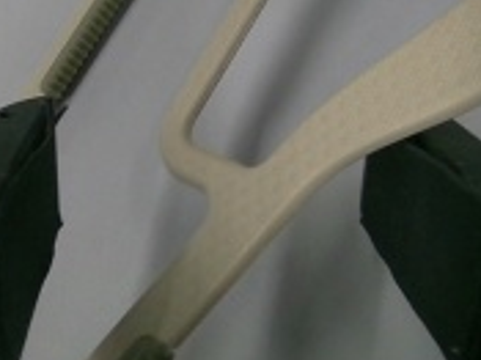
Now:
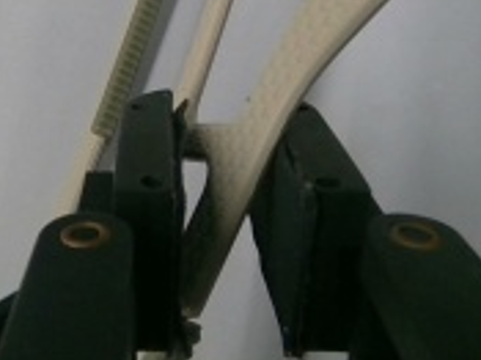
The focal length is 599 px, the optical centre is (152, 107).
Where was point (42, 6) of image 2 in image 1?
out of view
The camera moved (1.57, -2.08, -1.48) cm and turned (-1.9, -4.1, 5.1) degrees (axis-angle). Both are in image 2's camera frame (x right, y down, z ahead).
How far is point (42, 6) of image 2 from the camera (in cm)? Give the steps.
Match in image 1: out of view, so can't triangulate
Depth by eye ~ 18.7 cm
